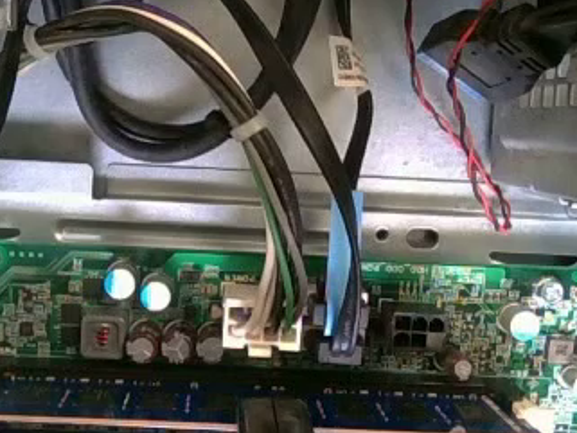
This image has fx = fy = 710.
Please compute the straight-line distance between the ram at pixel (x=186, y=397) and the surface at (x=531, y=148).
105 mm
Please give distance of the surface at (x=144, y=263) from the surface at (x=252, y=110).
74 mm
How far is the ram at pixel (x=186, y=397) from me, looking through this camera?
177 mm
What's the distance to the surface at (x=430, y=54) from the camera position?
163 mm
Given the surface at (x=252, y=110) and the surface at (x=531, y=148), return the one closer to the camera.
the surface at (x=252, y=110)
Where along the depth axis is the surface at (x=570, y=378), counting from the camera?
198 mm
